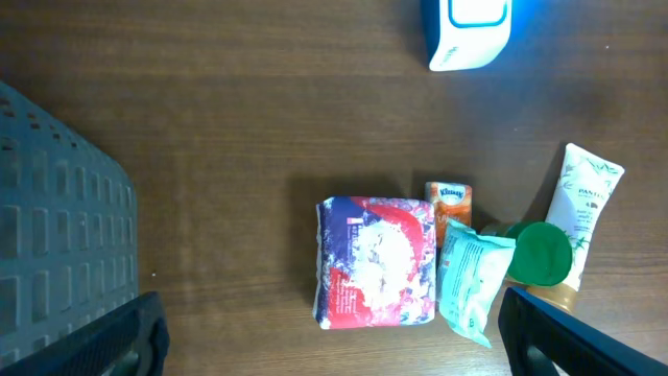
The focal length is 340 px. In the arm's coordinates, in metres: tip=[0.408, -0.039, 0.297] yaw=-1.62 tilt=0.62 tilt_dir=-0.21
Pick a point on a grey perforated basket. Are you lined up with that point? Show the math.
Grey perforated basket: pixel (68, 202)
Spot straight below the gripper: (304, 257)
Offset right in the picture: about -0.175 m
Offset up in the picture: about 0.044 m
Picture right, in the arm's axes = (cos(yaw), sin(yaw)) = (cos(-1.62), sin(-1.62)) = (-0.049, -0.999)
Picture up, in the arm's axes = (-sin(yaw), cos(yaw)) = (0.999, -0.049)
Move = offset right * picture right + offset up * picture up = -0.175 * (-0.049, -0.999) + 0.044 * (0.999, -0.049) = (0.053, 0.173) m
Target = tip + move = (0.408, -0.039) + (0.053, 0.173) = (0.461, 0.134) m
Distance to move = sqrt(0.053^2 + 0.173^2) = 0.181 m
Lined up (within 0.02 m)? 0.181 >= 0.02, so no
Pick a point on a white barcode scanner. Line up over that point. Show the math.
White barcode scanner: pixel (467, 24)
Spot straight below the gripper: (304, 257)
Offset right in the picture: about 0.178 m
Offset up in the picture: about 0.267 m
Picture right, in the arm's axes = (cos(yaw), sin(yaw)) = (cos(-1.62), sin(-1.62)) = (-0.049, -0.999)
Picture up, in the arm's axes = (-sin(yaw), cos(yaw)) = (0.999, -0.049)
Move = offset right * picture right + offset up * picture up = 0.178 * (-0.049, -0.999) + 0.267 * (0.999, -0.049) = (0.258, -0.191) m
Target = tip + move = (0.408, -0.039) + (0.258, -0.191) = (0.666, -0.230) m
Distance to move = sqrt(0.258^2 + (-0.191)^2) = 0.321 m
Lined up before the move (within 0.02 m)? 0.321 >= 0.02, so no
